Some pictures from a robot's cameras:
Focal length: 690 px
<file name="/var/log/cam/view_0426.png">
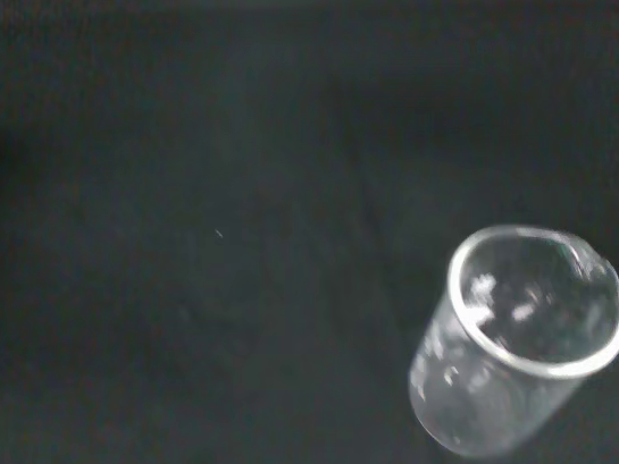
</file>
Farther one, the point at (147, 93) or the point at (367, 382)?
The point at (147, 93)

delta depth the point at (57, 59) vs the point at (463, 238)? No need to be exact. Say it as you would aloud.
Fifty-five millimetres

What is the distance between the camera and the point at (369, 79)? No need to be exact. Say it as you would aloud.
Three hundred eighty-three millimetres

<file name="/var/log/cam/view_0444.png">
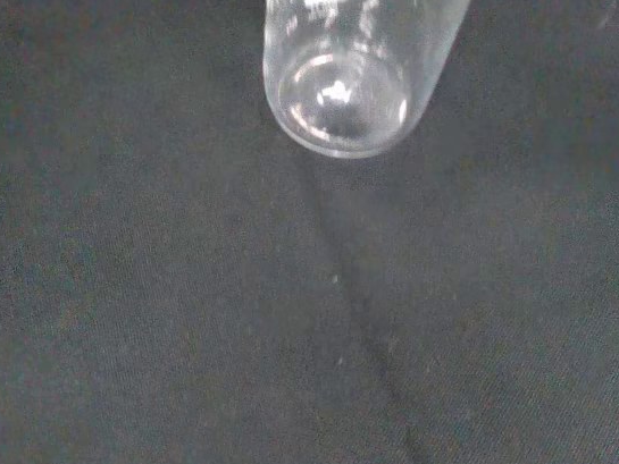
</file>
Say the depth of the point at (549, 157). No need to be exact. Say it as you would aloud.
Two hundred fifteen millimetres

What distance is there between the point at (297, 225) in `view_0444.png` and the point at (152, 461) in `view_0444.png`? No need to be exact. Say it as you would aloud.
Seventy-two millimetres

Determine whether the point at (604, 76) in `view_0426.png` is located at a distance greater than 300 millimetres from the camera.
Yes

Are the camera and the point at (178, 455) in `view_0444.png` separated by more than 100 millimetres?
Yes

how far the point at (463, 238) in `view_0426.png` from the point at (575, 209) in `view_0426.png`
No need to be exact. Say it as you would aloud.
Sixty-one millimetres

